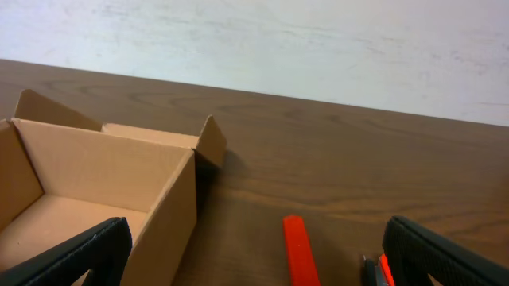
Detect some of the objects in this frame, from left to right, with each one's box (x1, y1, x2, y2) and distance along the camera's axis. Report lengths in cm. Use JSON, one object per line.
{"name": "cardboard box", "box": [0, 90, 226, 285], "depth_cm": 28.0}
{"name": "red bar", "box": [283, 215, 321, 286], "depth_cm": 24.4}

